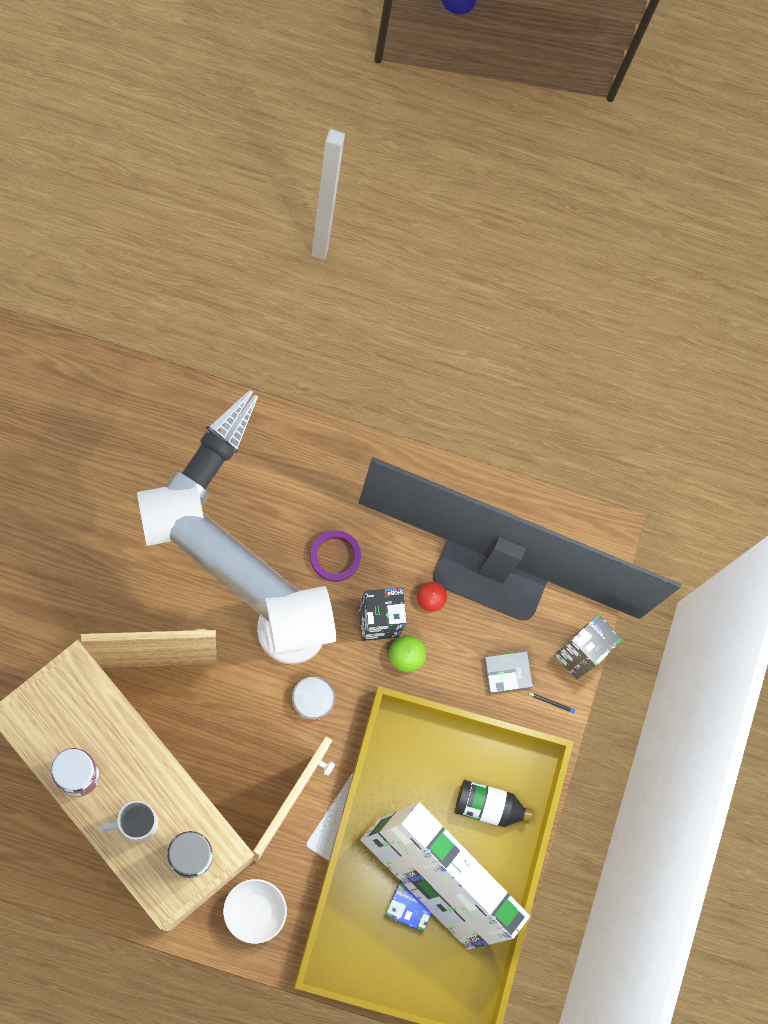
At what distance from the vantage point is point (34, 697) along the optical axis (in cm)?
366.1

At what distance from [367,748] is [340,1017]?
3.237 ft

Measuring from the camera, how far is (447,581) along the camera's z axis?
4.133 metres

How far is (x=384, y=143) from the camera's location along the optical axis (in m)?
5.122

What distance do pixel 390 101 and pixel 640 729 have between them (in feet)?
5.531

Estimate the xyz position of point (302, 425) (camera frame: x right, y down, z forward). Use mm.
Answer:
(-167, -177, 4187)

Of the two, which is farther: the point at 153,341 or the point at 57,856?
the point at 153,341

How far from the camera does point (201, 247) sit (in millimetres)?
5031

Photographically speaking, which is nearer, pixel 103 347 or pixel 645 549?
pixel 103 347

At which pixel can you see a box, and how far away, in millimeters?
[382,614], 3921 millimeters

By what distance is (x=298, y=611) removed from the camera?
370.8cm

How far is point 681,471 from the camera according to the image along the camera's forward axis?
5.006 metres

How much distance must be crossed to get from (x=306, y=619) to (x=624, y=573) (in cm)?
59.5

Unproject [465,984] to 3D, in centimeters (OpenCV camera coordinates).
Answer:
(15.9, 92.1, 398.1)

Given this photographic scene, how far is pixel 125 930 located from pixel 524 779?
83.6 centimetres

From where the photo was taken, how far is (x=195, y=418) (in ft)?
13.691

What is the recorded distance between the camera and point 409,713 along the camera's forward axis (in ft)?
13.386

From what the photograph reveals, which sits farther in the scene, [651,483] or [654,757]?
[651,483]
